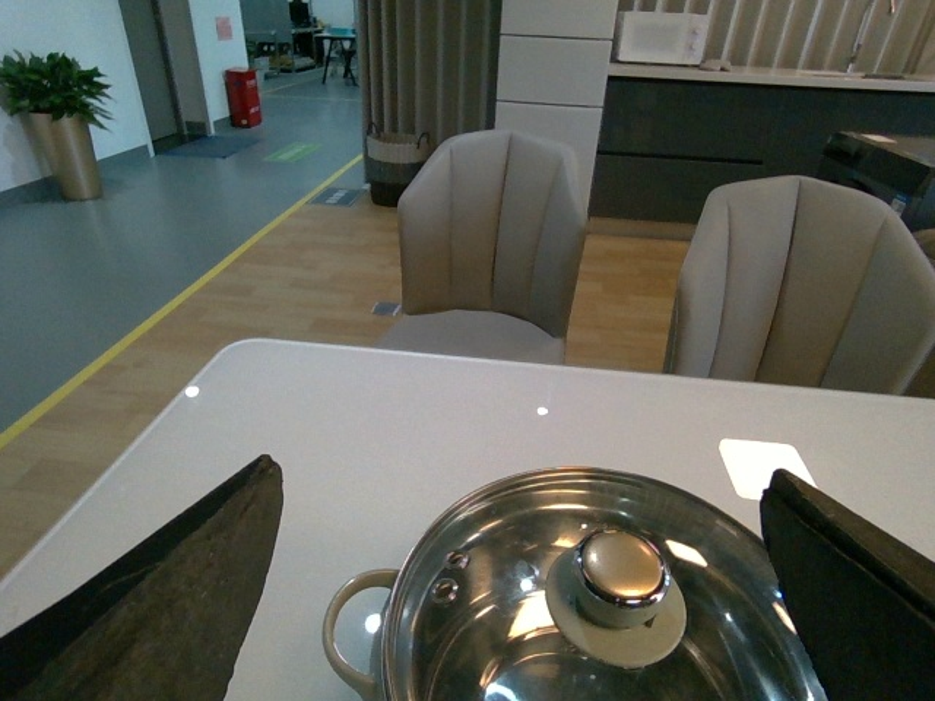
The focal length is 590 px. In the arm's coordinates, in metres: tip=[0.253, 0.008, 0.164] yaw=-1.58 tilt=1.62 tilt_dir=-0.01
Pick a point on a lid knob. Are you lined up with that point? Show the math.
Lid knob: at (621, 571)
Spot straight below the gripper: below the picture
Error right in the picture ~ 0.070 m
Error up in the picture ~ 0.118 m
Picture right, in the arm's axes = (cos(yaw), sin(yaw)) = (cos(-1.58), sin(-1.58)) = (-0.009, -1.000)
Picture up, in the arm's axes = (-sin(yaw), cos(yaw)) = (1.000, -0.009)
Move = error right * picture right + error up * picture up = 0.070 * (-0.009, -1.000) + 0.118 * (1.000, -0.009) = (0.117, -0.071) m
Goal = tip + move = (0.253, 0.008) + (0.117, -0.071) = (0.370, -0.063) m
Distance to move = sqrt(0.117**2 + (-0.071)**2) = 0.137 m
Lined up (within 0.02 m)? 0.137 >= 0.02, so no
